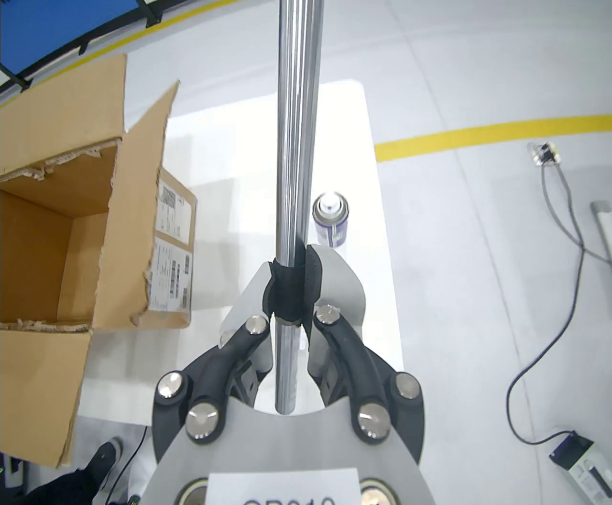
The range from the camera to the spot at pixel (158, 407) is 6 centimetres.
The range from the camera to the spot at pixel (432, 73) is 111 centimetres.
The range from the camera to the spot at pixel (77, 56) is 180 centimetres.
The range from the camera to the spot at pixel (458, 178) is 93 centimetres.
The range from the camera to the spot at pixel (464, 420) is 71 centimetres.
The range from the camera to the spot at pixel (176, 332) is 37 centimetres.
